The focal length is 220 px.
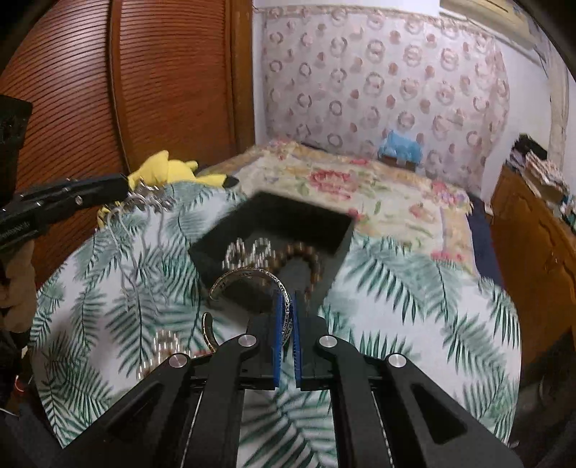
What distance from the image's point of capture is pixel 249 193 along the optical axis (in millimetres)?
941

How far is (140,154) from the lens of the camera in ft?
2.550

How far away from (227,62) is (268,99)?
1.096m

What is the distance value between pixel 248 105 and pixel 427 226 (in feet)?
6.537

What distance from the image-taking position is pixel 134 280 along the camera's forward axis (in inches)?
9.39

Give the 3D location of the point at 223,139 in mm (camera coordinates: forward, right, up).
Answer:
(1211, -390, 634)

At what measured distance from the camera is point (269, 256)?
261mm

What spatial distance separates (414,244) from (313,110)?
169.5 centimetres

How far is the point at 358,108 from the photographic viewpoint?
1615mm

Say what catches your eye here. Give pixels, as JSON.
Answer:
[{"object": "engraved silver cuff bangle", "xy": [248, 279]}, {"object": "brown bead bracelet", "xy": [306, 257]}]

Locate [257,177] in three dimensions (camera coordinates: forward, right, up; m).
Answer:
(1.043, -0.144, 0.320)

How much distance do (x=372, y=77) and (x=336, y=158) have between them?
965 mm

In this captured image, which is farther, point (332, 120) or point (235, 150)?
point (332, 120)

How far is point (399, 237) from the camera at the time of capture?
28.40 inches

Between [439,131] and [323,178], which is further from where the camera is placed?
[439,131]

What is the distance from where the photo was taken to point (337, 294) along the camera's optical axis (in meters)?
0.225

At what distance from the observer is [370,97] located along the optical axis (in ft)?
4.923

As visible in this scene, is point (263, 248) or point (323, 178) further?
point (323, 178)
